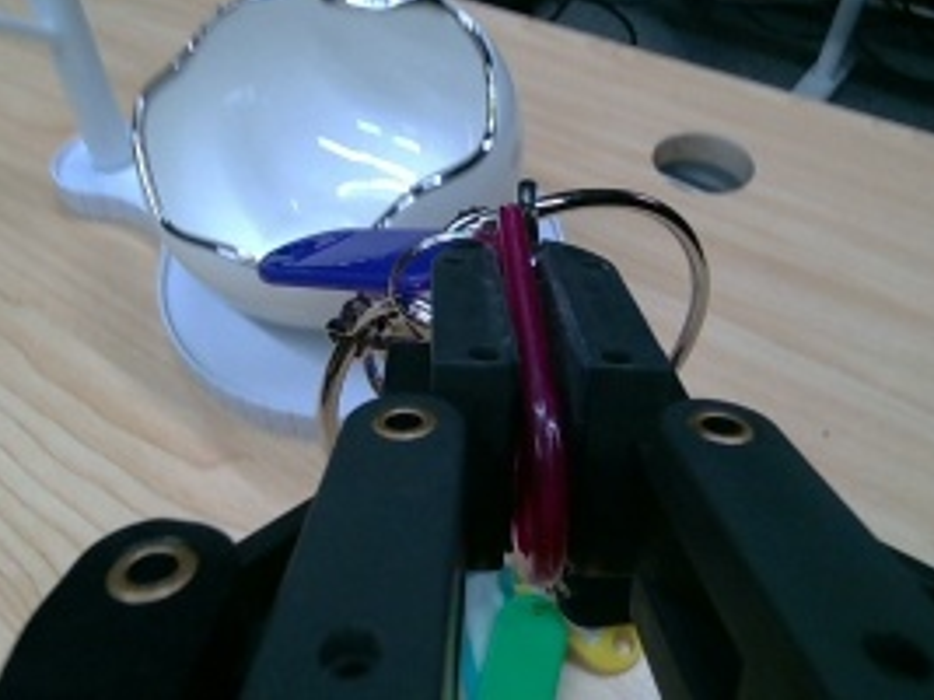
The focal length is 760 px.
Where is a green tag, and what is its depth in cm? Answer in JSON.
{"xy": [522, 656], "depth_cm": 20.6}
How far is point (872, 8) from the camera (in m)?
1.800
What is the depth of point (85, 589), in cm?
5.5
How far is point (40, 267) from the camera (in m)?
0.337
